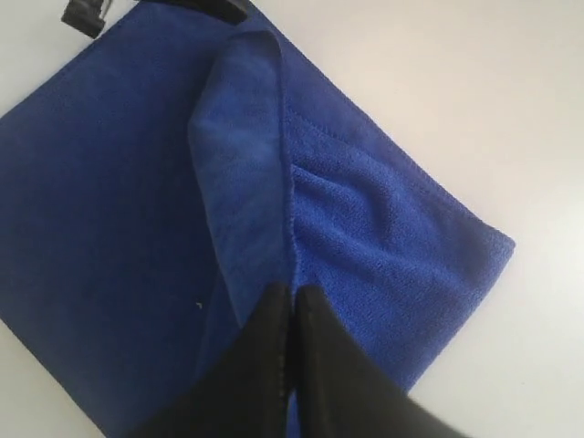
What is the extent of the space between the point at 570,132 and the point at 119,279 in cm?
35.8

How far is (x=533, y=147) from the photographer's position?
0.353m

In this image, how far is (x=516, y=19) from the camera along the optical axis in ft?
1.230

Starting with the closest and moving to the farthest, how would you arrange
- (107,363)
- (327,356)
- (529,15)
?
(327,356) < (107,363) < (529,15)

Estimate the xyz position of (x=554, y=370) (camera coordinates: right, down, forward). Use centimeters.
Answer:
(18.6, 12.1, 32.0)

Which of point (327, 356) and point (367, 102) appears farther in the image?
point (367, 102)

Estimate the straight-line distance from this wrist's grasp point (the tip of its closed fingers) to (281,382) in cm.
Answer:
4.4

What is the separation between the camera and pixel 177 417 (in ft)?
0.203

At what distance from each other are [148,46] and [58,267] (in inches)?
6.93

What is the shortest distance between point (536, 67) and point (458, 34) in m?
0.068

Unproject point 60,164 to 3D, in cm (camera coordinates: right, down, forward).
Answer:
(-16.8, -2.5, 33.2)

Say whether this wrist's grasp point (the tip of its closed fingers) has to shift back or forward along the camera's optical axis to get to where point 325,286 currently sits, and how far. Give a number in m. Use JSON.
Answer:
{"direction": "forward", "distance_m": 0.187}

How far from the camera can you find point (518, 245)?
337 mm

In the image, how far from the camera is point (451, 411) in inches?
12.27

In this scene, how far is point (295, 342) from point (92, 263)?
0.257 metres

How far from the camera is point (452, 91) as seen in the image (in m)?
0.360

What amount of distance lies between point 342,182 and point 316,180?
0.76 inches

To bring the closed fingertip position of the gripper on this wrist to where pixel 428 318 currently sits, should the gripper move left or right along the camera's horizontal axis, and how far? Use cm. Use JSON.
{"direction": "right", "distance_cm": 9.6}

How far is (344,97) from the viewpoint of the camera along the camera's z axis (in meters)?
0.343

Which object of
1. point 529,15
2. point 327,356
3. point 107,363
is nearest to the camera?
point 327,356

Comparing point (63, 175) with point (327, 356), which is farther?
point (63, 175)

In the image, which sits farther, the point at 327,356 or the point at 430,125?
the point at 430,125

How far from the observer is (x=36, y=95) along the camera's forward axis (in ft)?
1.128

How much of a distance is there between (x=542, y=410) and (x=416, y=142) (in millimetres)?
208

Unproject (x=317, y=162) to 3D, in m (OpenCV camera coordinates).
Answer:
(0.019, -0.026, 0.325)

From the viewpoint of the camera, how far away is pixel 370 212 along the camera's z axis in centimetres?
32.0

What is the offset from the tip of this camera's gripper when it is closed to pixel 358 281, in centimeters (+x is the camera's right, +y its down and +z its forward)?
(4.7, 2.5, 19.1)
